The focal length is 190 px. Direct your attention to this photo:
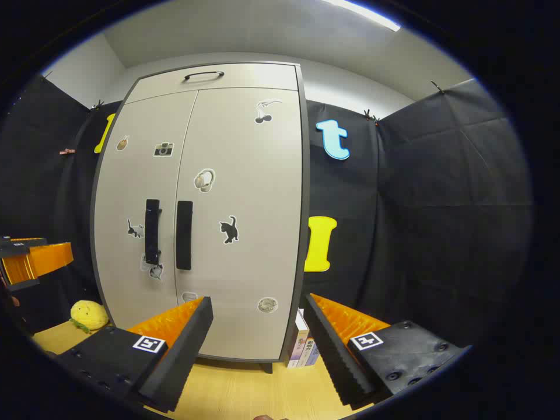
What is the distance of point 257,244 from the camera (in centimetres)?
36.1

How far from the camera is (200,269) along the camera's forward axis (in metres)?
0.345

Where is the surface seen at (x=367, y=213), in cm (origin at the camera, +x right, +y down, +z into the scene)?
(49.4, 1.7, 97.1)

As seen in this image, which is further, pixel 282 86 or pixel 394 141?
pixel 394 141

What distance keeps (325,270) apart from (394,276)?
0.424 metres

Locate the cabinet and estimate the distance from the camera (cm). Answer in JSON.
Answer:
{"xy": [207, 221], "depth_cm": 35.1}

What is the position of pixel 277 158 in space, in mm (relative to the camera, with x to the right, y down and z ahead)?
(-2, -121, 372)

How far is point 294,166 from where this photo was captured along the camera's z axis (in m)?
0.375

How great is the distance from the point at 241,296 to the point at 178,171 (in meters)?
0.333

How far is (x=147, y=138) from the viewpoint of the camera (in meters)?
0.336

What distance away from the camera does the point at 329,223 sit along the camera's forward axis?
3.106 feet

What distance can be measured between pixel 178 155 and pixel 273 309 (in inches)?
17.40

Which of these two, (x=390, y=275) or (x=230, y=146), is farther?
(x=390, y=275)

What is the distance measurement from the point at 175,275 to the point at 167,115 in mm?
438

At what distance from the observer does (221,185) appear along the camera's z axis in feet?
1.170

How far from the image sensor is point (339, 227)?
95.5 cm

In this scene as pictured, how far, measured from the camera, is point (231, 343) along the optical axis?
347 mm
